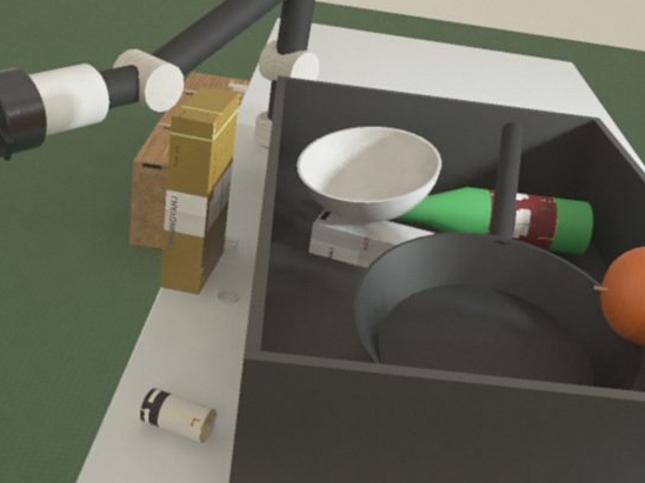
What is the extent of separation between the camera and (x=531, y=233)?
1.00 m

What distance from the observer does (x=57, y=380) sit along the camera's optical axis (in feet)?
5.90

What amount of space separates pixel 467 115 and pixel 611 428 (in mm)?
590

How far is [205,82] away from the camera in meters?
2.81

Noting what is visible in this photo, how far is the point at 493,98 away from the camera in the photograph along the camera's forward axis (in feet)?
5.13

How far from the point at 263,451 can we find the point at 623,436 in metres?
0.24

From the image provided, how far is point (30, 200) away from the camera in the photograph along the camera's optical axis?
8.107 ft

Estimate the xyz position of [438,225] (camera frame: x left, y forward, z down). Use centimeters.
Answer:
(-12.8, 101.3, -1.8)

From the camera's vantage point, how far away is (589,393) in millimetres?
585

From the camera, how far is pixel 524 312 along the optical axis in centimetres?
83.3

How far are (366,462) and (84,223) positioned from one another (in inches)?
75.25

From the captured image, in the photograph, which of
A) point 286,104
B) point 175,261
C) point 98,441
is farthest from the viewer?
point 286,104

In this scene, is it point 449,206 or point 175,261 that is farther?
point 449,206

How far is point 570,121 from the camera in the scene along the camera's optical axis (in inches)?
44.13

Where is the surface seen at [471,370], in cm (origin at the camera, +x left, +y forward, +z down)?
(-12.5, 76.7, 10.8)

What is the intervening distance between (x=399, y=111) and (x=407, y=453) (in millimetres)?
592
